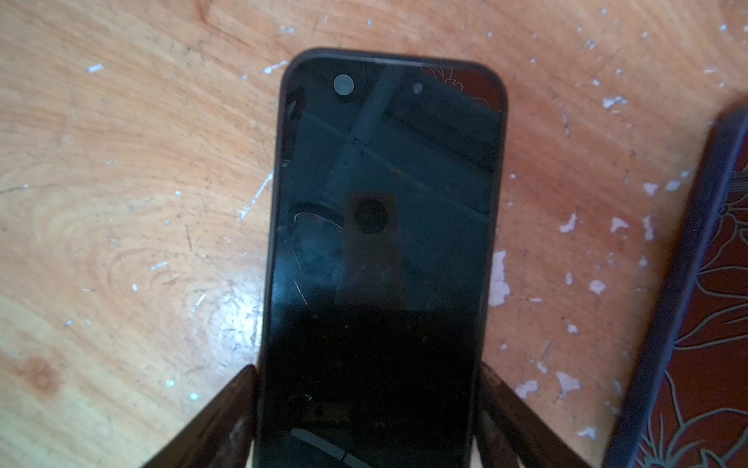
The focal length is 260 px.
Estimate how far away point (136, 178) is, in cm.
9.7
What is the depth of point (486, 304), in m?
0.090
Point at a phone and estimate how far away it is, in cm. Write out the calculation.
Position in the image: (393, 127)
Edge pixels: (268, 256), (489, 274)
Apparent span = √((489 - 268)² + (274 - 256)²) = 222 px
Real span ≈ 7.5 cm
Depth = focal length × real span / apparent span = 260 × 7.5 / 222 = 8.8 cm
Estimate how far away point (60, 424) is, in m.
0.099
